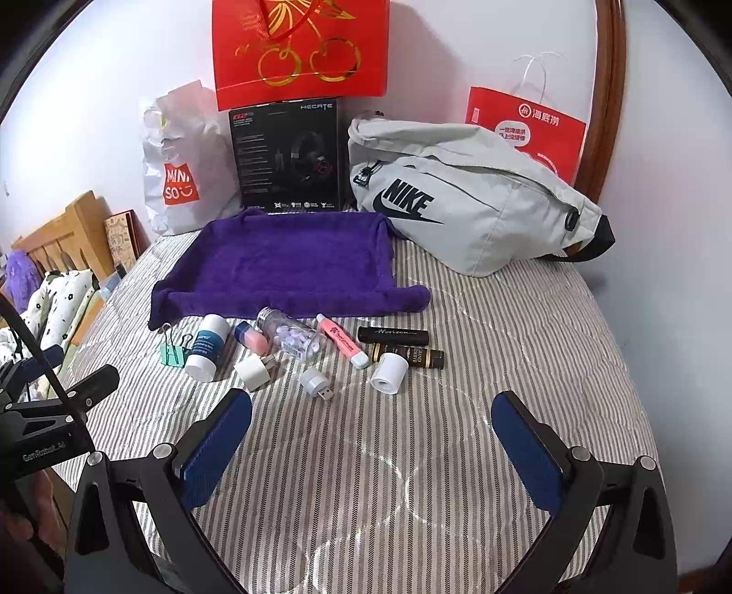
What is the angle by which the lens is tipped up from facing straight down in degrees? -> 47
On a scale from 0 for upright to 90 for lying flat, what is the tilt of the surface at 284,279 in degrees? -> 89
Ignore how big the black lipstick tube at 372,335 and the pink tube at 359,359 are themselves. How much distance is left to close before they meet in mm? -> 9
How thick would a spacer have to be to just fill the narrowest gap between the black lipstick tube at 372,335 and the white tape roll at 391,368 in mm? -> 32
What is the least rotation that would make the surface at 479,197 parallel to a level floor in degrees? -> 58
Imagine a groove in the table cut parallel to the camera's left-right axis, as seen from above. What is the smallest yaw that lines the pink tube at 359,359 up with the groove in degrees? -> 50
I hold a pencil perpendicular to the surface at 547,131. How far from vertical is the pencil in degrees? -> 88
